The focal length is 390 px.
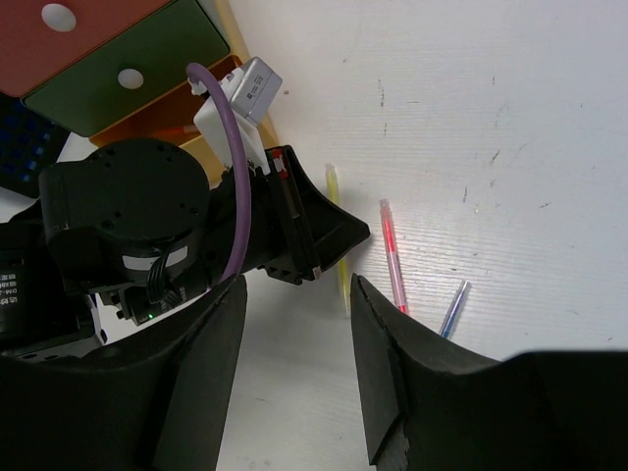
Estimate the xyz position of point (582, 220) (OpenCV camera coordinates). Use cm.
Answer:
(21.7, -1.7, 30.8)

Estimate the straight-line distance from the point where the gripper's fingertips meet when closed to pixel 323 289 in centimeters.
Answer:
21.4

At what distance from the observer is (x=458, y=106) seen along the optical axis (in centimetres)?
36.6

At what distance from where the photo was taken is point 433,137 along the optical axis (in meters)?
0.366

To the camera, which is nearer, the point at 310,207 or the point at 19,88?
the point at 310,207

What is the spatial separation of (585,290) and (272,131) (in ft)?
1.037

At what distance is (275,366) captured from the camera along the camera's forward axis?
0.357 metres

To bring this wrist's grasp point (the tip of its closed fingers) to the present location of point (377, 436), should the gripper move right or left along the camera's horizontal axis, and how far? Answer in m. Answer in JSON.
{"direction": "right", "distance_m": 0.021}

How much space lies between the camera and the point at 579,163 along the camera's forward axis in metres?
0.320

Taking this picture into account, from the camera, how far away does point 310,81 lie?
42.8cm

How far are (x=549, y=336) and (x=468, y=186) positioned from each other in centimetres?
13.9

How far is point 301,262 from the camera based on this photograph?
26.3cm

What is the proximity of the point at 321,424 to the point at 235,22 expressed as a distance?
46.7 centimetres

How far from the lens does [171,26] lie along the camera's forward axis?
32.8cm

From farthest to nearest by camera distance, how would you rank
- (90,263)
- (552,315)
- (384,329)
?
1. (552,315)
2. (90,263)
3. (384,329)

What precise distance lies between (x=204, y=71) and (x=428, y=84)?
9.99 inches

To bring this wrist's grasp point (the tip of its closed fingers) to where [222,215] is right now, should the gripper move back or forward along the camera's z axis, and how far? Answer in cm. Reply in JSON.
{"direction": "forward", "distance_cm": 10.0}

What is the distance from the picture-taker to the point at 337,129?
0.402 m

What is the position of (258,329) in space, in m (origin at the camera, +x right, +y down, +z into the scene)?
(-0.054, 0.085, 0.372)

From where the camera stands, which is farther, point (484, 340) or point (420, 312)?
point (420, 312)

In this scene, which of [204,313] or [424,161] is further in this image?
[424,161]

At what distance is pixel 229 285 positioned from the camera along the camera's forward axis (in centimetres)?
12.8

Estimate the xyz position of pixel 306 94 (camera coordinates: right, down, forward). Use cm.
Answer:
(-0.8, -16.3, 42.5)

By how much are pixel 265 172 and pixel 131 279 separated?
106mm

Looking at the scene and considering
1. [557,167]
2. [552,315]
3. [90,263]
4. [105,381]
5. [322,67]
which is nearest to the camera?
[105,381]

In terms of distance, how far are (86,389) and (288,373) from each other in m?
0.322

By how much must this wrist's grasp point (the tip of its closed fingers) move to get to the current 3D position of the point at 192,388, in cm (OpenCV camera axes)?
(-2.0, 1.6, -6.5)
